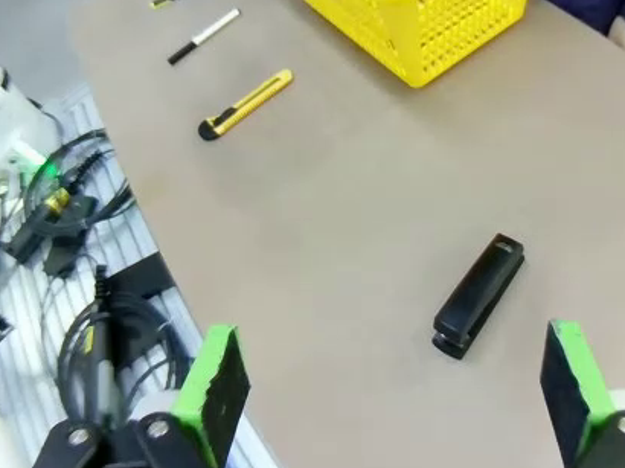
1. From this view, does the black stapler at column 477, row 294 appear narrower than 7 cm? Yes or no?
yes
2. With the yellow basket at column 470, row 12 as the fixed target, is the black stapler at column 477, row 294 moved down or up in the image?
up
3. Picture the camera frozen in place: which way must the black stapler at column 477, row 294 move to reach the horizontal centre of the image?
left
